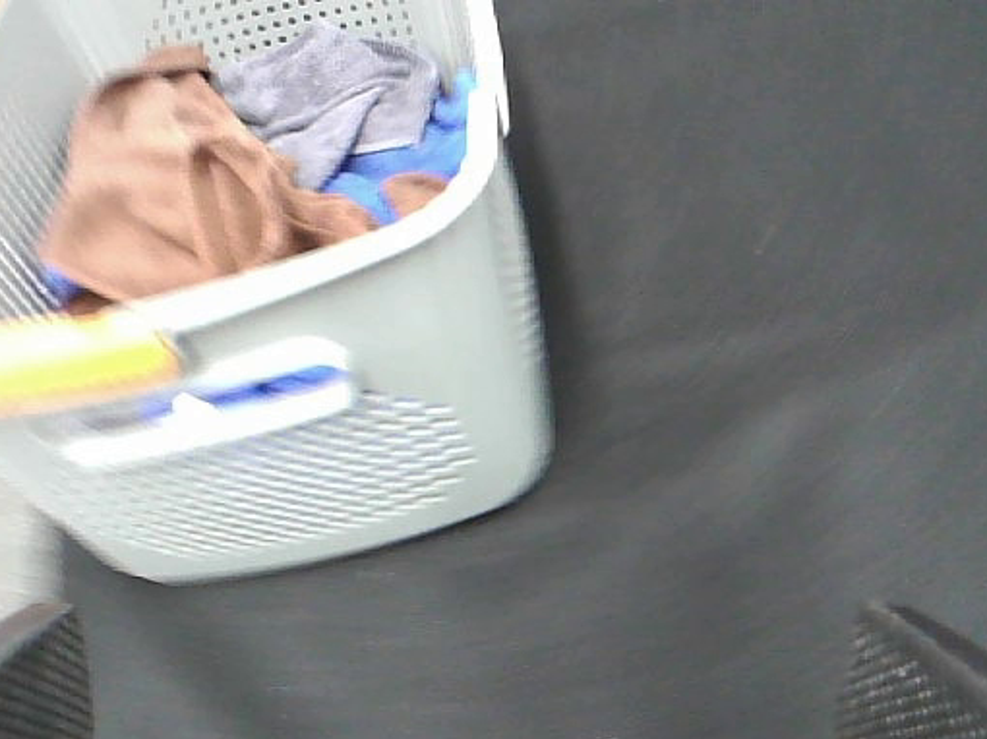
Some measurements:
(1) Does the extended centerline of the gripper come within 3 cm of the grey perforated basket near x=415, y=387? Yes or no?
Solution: no
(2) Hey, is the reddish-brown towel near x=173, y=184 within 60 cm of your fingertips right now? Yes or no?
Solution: yes
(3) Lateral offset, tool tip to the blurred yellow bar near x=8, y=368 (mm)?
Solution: left by 147 mm
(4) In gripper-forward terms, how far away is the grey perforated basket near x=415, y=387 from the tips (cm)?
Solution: around 24.0 cm
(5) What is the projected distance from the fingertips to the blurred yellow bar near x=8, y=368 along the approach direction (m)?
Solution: around 0.200 m
